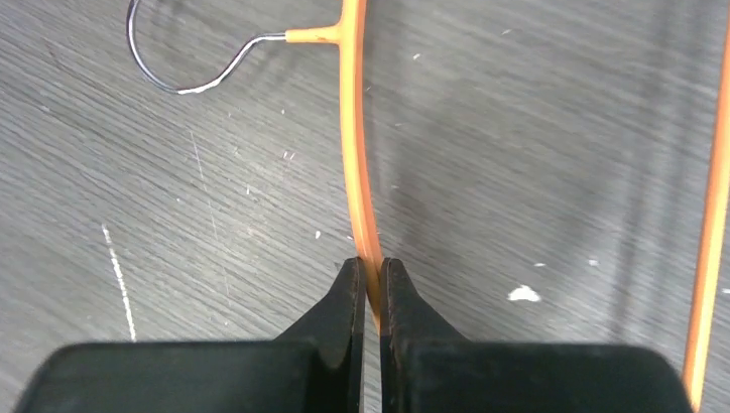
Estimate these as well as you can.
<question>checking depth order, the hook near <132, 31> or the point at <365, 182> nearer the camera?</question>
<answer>Should be the point at <365, 182>.</answer>
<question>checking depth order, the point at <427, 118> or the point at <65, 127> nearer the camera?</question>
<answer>Should be the point at <427, 118>.</answer>
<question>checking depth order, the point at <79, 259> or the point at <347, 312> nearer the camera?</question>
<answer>Should be the point at <347, 312>.</answer>
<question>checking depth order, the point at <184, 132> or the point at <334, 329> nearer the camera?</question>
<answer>Should be the point at <334, 329>.</answer>
